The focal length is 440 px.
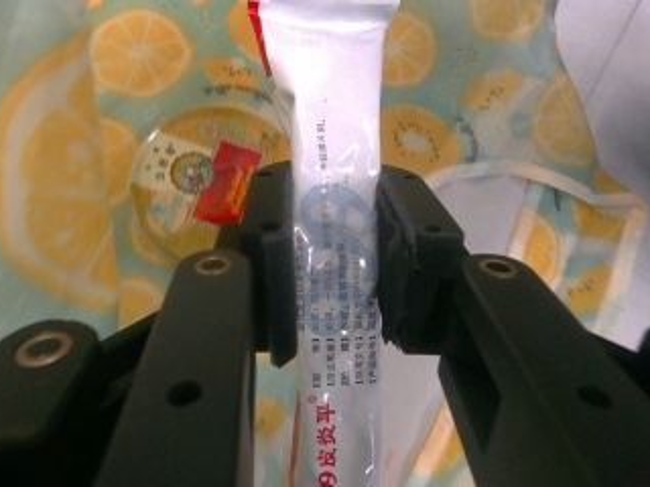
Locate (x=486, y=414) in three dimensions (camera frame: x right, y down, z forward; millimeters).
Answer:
(26, 27, 71)

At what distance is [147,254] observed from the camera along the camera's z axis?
7.20 inches

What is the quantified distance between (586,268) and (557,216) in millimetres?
30

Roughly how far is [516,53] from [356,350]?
206 millimetres

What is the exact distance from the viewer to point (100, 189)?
0.612 feet

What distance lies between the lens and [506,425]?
0.201 feet

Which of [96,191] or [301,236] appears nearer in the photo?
[301,236]

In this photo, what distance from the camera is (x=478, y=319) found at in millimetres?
71

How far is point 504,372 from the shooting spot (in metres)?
0.062

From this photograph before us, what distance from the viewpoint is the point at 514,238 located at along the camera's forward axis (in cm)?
22.7

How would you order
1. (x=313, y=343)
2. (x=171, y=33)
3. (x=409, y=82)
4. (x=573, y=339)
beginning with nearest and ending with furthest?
(x=573, y=339) < (x=313, y=343) < (x=171, y=33) < (x=409, y=82)

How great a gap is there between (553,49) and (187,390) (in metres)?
0.253

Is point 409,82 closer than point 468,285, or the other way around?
point 468,285

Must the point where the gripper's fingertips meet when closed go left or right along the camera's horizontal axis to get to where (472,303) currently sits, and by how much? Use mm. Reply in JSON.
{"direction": "right", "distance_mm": 25}

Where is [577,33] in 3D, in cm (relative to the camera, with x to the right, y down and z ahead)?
(15.9, -13.2, 28.4)

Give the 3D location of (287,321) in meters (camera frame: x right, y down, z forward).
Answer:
(-0.007, 0.014, 0.081)

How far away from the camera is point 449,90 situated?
24.1 cm

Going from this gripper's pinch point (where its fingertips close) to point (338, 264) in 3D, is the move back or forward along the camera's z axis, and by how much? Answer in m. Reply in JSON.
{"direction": "back", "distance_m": 0.023}

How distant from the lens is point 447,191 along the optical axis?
0.744 ft

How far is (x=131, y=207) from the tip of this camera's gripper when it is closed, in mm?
115

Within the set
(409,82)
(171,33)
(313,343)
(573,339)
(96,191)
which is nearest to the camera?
(573,339)

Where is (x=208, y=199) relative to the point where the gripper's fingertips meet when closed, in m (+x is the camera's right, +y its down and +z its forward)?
(-0.046, -0.013, 0.067)

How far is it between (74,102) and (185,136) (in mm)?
61

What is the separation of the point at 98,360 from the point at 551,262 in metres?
0.222

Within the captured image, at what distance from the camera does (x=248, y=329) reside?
65mm

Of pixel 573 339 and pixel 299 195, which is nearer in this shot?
pixel 573 339
